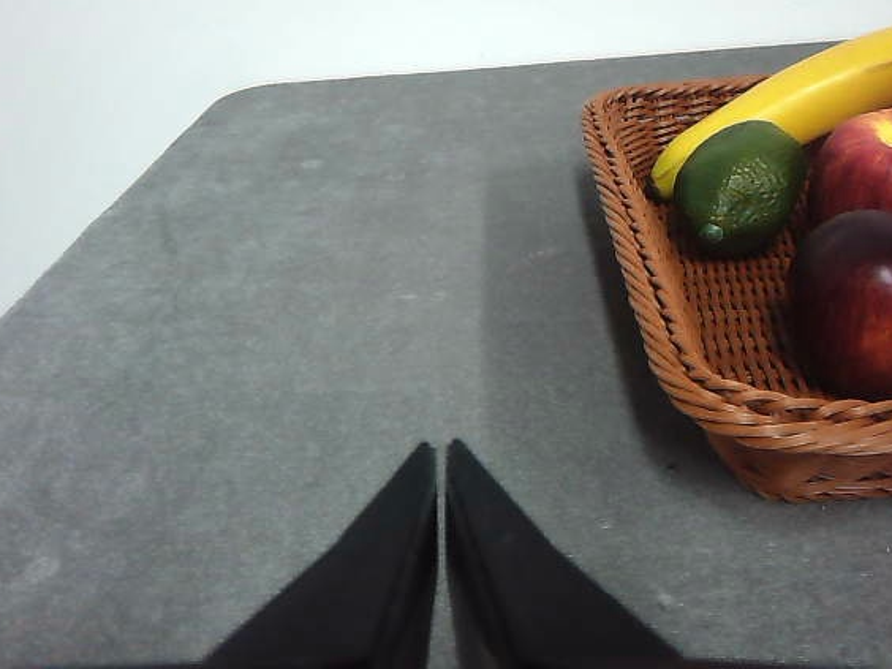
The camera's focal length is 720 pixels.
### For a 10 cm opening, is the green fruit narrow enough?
yep

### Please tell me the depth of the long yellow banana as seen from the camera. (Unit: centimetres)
around 36.8 cm

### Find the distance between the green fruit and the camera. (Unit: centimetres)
around 33.1 cm

